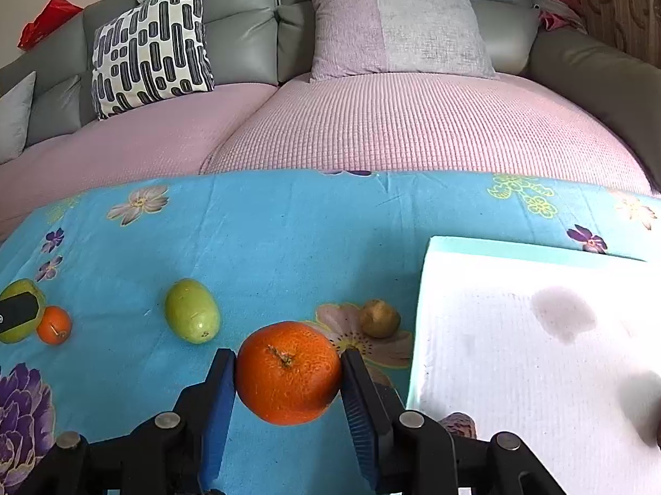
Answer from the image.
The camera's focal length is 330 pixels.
width check, the green fruit near (191,306) vs 0.87 inches: is it wider -> yes
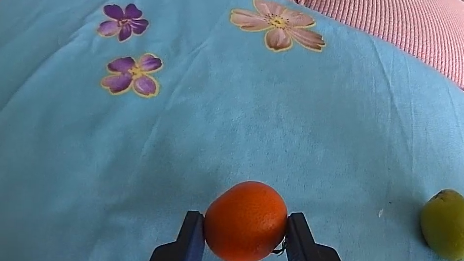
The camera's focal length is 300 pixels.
width check, the orange near (245,220) vs 3 inches: is it wider -> no
